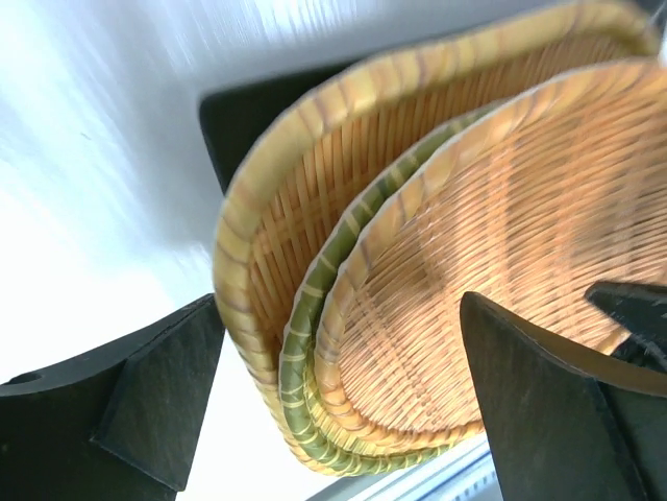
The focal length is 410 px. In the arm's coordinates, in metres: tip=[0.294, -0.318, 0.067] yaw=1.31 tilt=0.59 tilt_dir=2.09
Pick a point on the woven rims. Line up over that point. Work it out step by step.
Woven rims: pixel (299, 340)
Where the gripper would land: (341, 303)
Gap right in the picture ~ -0.021 m
Gap up in the picture ~ 0.003 m
Picture right, in the arm's axes = (cos(yaw), sin(yaw)) = (cos(1.31), sin(1.31)) = (0.258, 0.966)
Picture up, in the arm's axes = (-sin(yaw), cos(yaw)) = (-0.966, 0.258)
Move = gap right * picture right + gap up * picture up = -0.021 * (0.258, 0.966) + 0.003 * (-0.966, 0.258) = (-0.008, -0.020) m
Target = tip + move = (0.294, -0.318) + (-0.008, -0.020) = (0.286, -0.338) m
Distance to move = sqrt((-0.008)**2 + (-0.020)**2) = 0.022 m
Lined up to begin with (within 0.02 m)? 0.022 >= 0.02, so no
